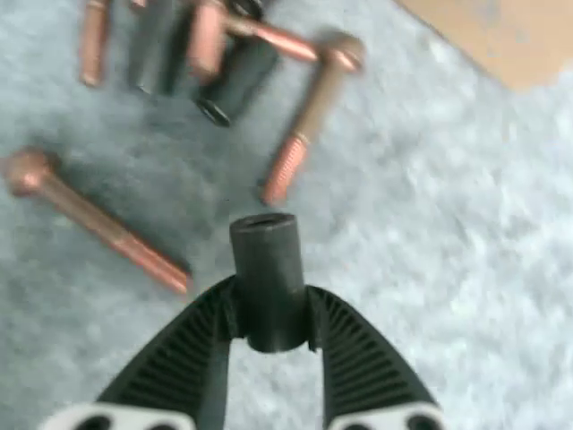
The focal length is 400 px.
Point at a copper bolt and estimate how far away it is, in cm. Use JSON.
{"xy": [345, 49], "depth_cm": 15.7}
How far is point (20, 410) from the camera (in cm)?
13.7
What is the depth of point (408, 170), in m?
0.17
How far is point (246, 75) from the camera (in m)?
0.15
